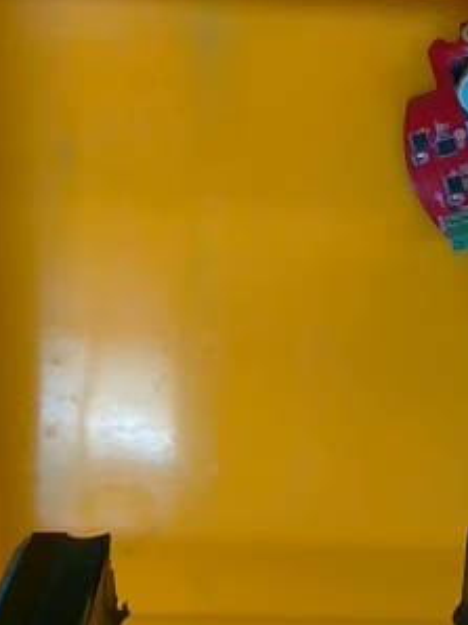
<question>How far does the camera sit from the spot at pixel column 410, row 11 in mm?</question>
<answer>245 millimetres</answer>
<question>How far is the spot at pixel column 219, row 242 from where the picture was taken in mm?</question>
<answer>287 millimetres</answer>
<question>Looking at this photo, would you say the spot at pixel column 139, row 15 is nearer to the camera than the spot at pixel column 275, row 351? (yes/no)</question>
<answer>yes</answer>
